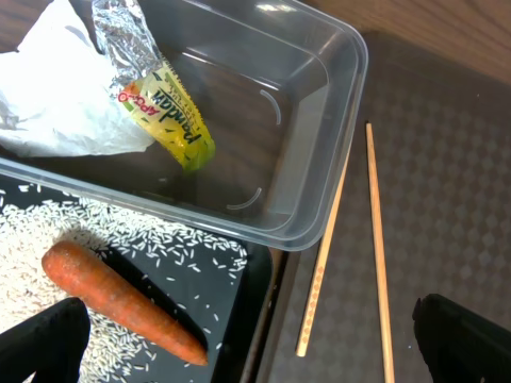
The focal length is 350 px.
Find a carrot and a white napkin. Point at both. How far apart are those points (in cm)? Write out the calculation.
Carrot: pixel (87, 280), depth ≈ 22.1 cm
White napkin: pixel (31, 90), depth ≈ 23.2 cm
Offset across the image ≈ 13.3 cm
Depth offset = 23.2 - 22.1 = 1.1 cm
Straight-line distance = sqrt(offset across the image^2 + depth offset^2) = sqrt(13.3^2 + 1.1^2) = 13.3 cm
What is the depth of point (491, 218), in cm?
32.6
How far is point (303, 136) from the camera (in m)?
0.242
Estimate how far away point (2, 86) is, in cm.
22.7
